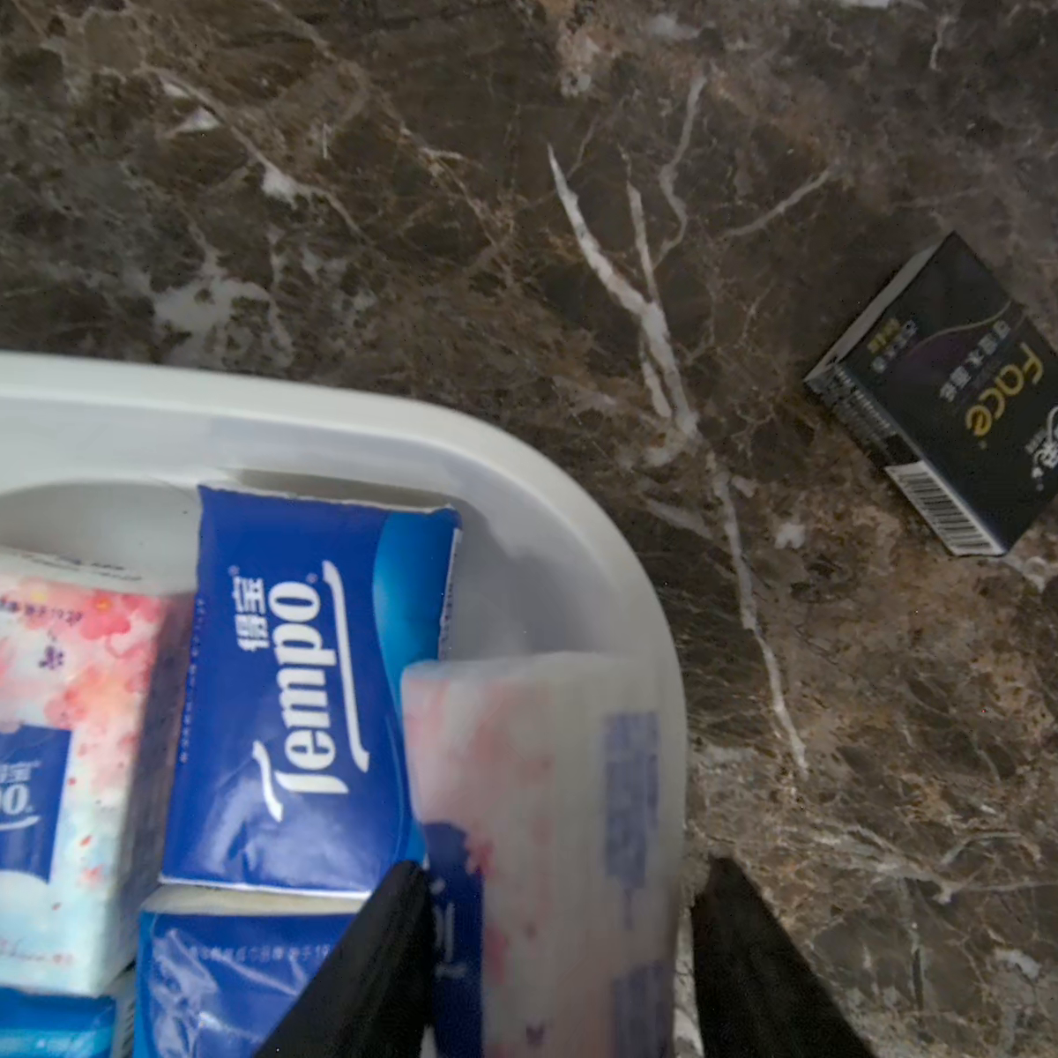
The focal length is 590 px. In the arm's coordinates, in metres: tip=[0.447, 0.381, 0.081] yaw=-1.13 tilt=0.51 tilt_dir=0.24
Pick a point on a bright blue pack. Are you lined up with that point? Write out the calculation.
Bright blue pack: pixel (226, 972)
Spot straight below the gripper: (559, 883)
Error right in the picture ~ -0.062 m
Error up in the picture ~ -0.026 m
Picture right, in the arm's axes = (cos(yaw), sin(yaw)) = (cos(-1.13), sin(-1.13)) = (0.427, -0.904)
Picture up, in the arm's axes = (-sin(yaw), cos(yaw)) = (0.904, 0.427)
Move = error right * picture right + error up * picture up = -0.062 * (0.427, -0.904) + (-0.026) * (0.904, 0.427) = (-0.050, 0.045) m
Goal = tip + move = (0.447, 0.381) + (-0.050, 0.045) = (0.397, 0.426) m
Distance to move = sqrt((-0.050)**2 + 0.045**2) = 0.067 m
Lined up (within 0.02 m)? 0.067 >= 0.02, so no
